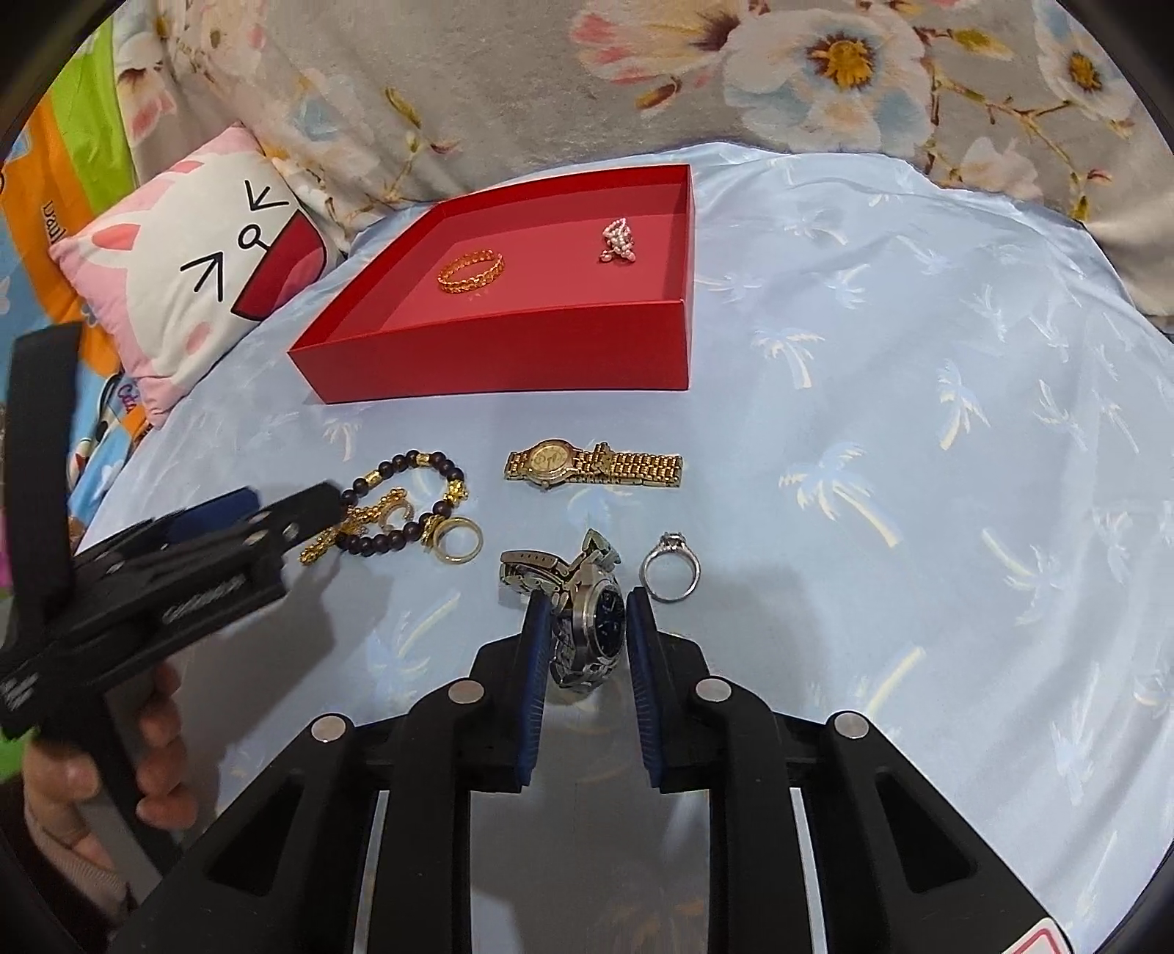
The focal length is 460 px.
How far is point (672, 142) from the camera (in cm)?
37.8
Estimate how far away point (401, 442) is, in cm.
22.6
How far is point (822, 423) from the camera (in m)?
0.181
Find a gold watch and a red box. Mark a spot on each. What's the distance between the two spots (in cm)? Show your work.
Gold watch: at (552, 461), depth ~ 18.9 cm
Red box: at (564, 319), depth ~ 18.7 cm
Gap across the image ~ 6.2 cm
Depth gap = 18.9 - 18.7 = 0.2 cm
Straight-line distance = sqrt(gap across the image**2 + depth gap**2) = sqrt(6.2**2 + 0.2**2) = 6.2 cm
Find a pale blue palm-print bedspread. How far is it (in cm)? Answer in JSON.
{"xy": [923, 428], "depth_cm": 16.6}
